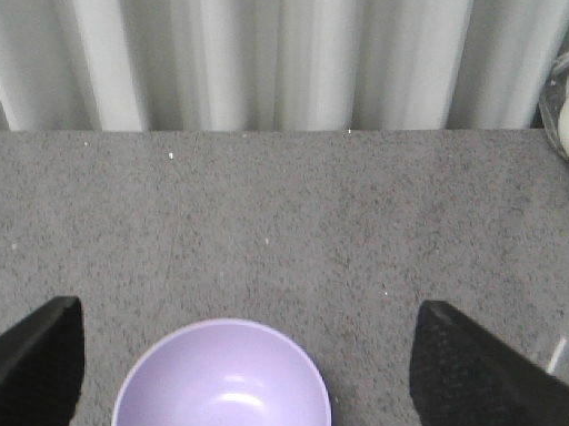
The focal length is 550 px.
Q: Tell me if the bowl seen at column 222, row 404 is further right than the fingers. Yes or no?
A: no
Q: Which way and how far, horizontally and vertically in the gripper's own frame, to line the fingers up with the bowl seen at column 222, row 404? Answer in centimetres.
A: left by 1.9 cm; down by 20.4 cm
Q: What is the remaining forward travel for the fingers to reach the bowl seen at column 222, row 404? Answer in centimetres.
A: 21.4 cm
